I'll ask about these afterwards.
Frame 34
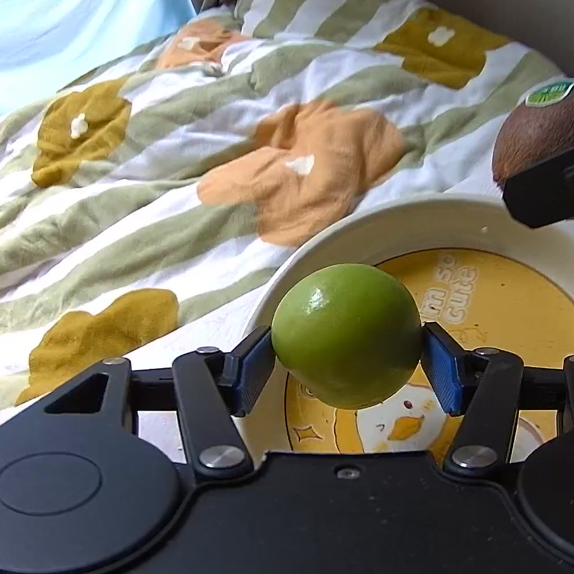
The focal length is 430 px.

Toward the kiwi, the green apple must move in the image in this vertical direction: up.
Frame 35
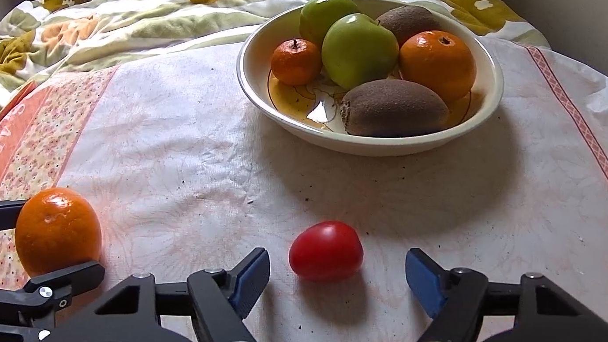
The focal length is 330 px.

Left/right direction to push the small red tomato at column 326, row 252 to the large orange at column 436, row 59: right.
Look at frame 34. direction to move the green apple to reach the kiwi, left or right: right
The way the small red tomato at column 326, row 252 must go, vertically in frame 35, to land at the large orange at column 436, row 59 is up.
